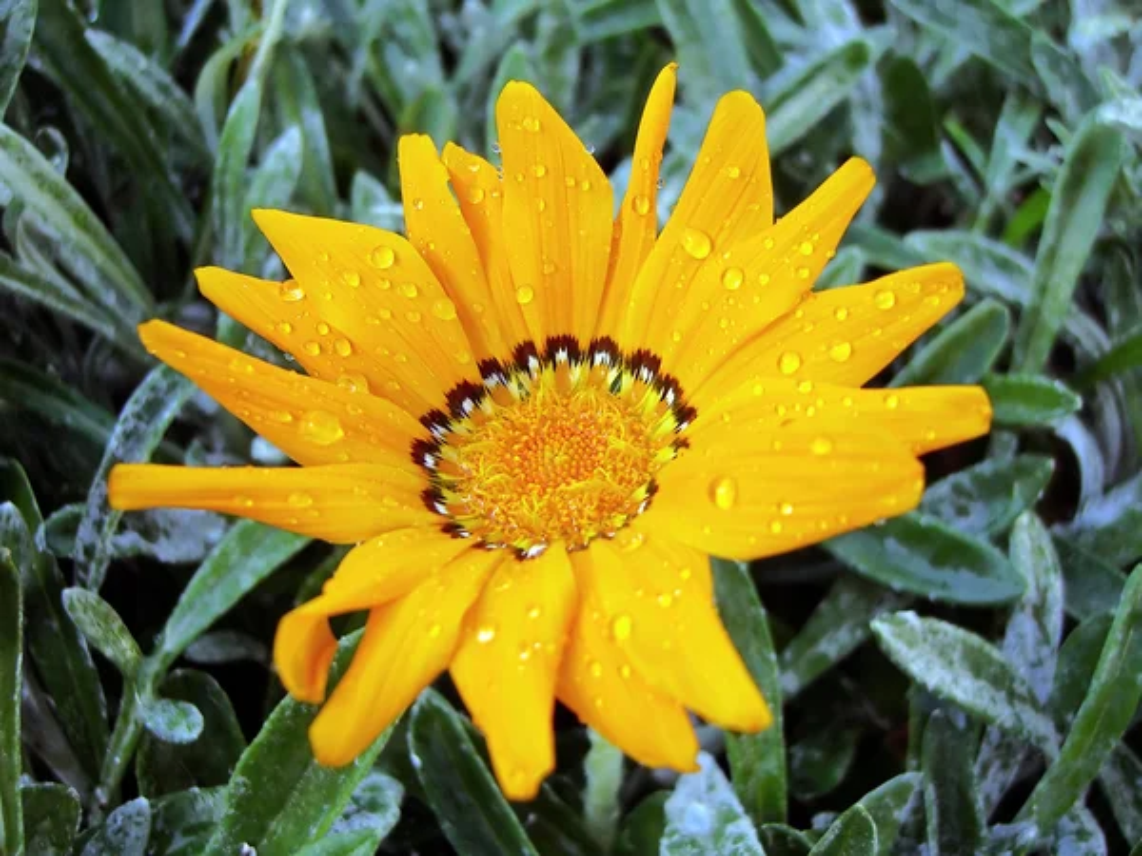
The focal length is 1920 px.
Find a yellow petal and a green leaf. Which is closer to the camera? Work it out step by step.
Yellow petal: pixel (284, 495), depth: about 15.6 cm
Green leaf: pixel (766, 674), depth: about 18.7 cm
Comparison: 15.6 < 18.7
Closer to the camera: yellow petal
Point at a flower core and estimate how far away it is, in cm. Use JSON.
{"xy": [552, 446], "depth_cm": 18.8}
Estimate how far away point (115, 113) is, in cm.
22.4
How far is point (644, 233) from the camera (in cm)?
17.7
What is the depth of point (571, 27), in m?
0.248
